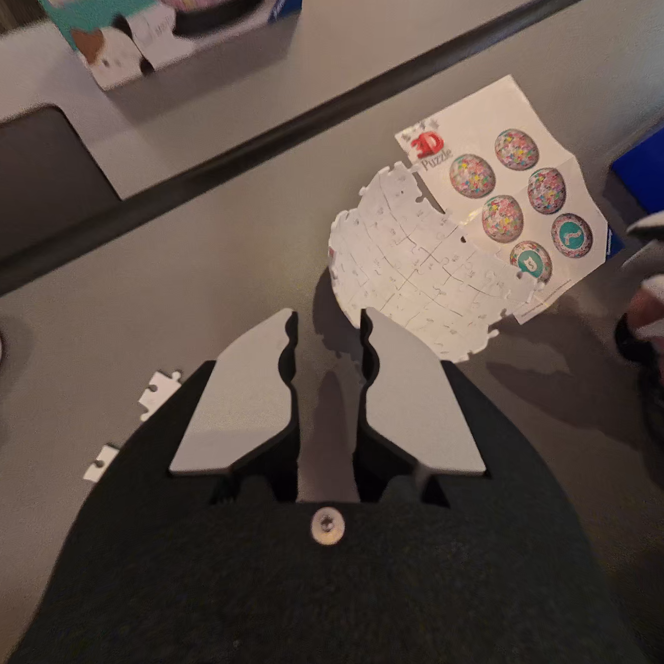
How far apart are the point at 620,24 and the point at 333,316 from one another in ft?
1.52

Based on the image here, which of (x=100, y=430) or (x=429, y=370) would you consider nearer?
(x=429, y=370)

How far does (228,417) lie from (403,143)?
28.7 cm

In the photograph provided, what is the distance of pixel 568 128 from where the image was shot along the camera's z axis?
0.939ft

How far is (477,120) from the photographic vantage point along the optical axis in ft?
0.89

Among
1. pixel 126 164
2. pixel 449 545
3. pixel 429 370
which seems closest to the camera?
pixel 449 545

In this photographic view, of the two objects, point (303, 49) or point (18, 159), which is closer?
point (18, 159)

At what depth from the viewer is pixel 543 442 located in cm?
24.7

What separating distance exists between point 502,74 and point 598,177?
144 millimetres

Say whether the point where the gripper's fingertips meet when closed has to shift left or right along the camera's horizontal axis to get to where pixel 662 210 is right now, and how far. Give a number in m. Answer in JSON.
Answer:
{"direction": "right", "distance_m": 0.329}

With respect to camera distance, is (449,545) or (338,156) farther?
(338,156)

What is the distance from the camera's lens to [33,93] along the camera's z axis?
217 mm

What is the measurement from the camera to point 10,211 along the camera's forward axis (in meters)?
0.21

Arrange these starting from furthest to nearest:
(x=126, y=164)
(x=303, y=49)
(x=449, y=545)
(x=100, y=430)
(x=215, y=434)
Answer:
1. (x=303, y=49)
2. (x=126, y=164)
3. (x=100, y=430)
4. (x=215, y=434)
5. (x=449, y=545)

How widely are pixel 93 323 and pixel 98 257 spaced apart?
5.1cm

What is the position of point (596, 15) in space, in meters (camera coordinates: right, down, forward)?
(0.290, -0.348, 0.306)

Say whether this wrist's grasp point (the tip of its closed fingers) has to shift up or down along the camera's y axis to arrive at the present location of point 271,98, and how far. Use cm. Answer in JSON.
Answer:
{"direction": "up", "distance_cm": 19.6}

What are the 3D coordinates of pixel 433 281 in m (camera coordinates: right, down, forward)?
(0.081, -0.040, 0.221)

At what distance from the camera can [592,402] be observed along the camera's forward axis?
10.15 inches

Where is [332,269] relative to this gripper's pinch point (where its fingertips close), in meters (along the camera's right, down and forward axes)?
(0.002, -0.029, 0.031)

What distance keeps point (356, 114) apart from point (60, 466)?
1.200 ft

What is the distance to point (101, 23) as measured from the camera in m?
0.19

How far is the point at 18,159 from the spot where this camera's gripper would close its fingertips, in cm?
27.4

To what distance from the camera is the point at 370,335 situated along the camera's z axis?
0.10 m

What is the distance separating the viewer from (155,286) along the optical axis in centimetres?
21.6

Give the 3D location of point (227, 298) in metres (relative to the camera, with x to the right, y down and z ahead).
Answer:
(-0.084, -0.027, 0.223)

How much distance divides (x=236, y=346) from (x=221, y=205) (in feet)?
0.59
